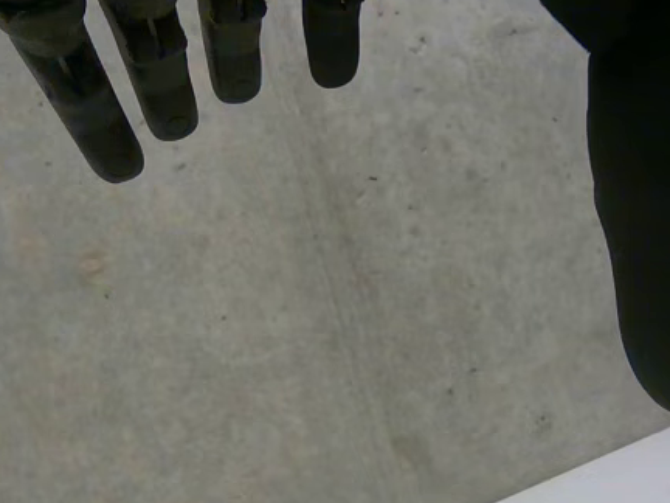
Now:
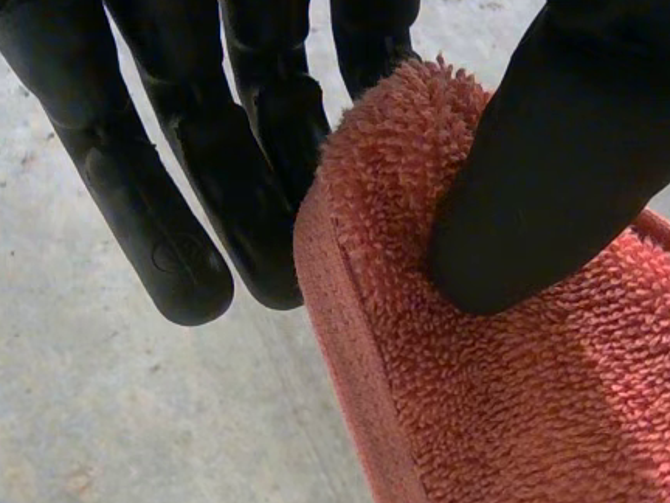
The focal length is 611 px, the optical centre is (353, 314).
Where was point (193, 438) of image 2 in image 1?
[209, 244]
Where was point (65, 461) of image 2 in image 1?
[80, 243]
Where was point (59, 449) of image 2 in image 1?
[75, 229]
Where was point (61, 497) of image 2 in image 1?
[72, 277]
